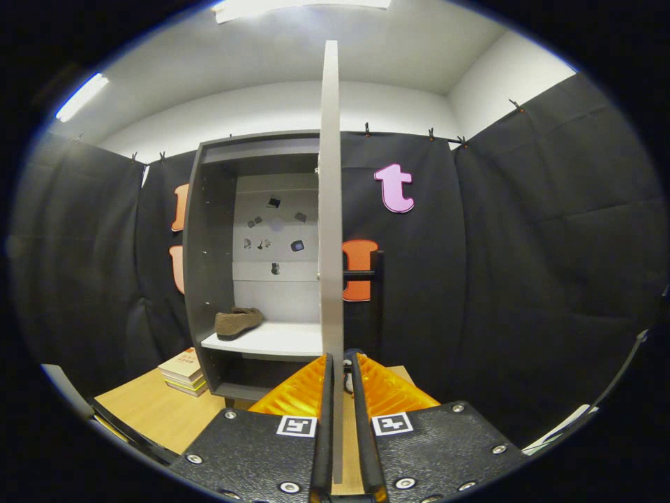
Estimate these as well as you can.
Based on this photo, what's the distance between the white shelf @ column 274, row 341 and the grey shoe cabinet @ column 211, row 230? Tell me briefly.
About 15.2in.
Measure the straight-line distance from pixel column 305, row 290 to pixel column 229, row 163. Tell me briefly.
About 19.8in apart.
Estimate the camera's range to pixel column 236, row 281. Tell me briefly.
The depth is 28.6in.
